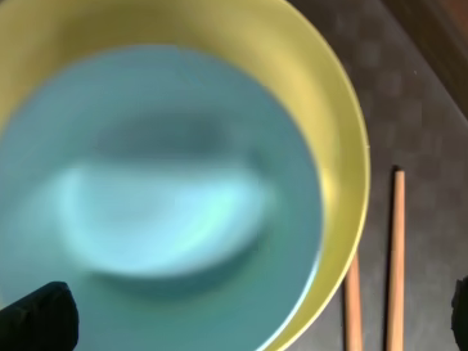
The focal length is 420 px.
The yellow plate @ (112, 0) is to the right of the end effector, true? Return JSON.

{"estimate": false}

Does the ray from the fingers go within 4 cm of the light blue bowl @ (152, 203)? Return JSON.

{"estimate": false}

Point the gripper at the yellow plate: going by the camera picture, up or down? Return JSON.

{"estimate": "up"}

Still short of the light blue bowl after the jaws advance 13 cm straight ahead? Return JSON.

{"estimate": false}

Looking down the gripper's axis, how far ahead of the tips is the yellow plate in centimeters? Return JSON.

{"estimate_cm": 12.4}

